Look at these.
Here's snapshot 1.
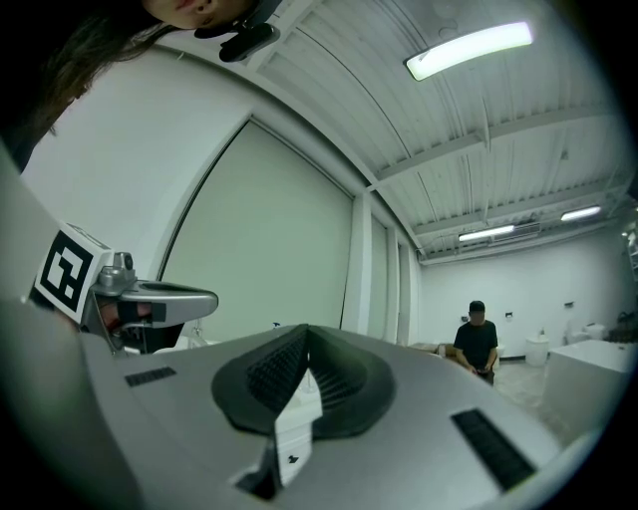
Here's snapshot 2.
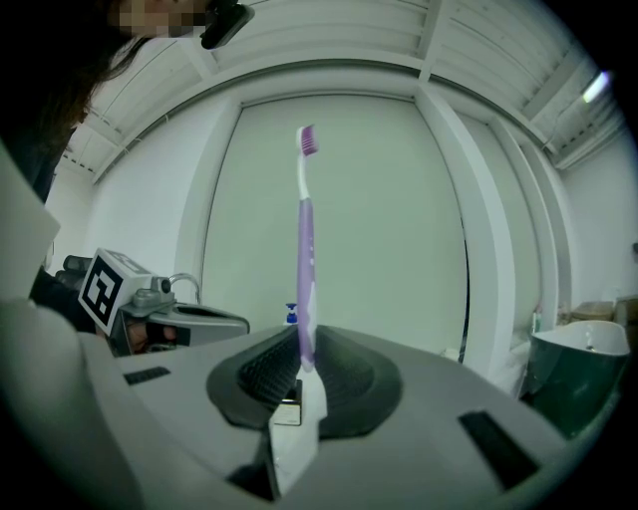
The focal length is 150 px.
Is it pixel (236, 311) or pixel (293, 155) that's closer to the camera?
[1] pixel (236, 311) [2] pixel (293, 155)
1
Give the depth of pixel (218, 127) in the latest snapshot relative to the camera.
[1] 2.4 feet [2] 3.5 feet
1
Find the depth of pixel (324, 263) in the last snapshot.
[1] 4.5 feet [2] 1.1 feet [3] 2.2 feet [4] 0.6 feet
3
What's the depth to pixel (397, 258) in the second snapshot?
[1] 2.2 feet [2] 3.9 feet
1
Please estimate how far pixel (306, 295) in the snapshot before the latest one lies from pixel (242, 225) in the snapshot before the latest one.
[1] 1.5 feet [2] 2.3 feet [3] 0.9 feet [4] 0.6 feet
2
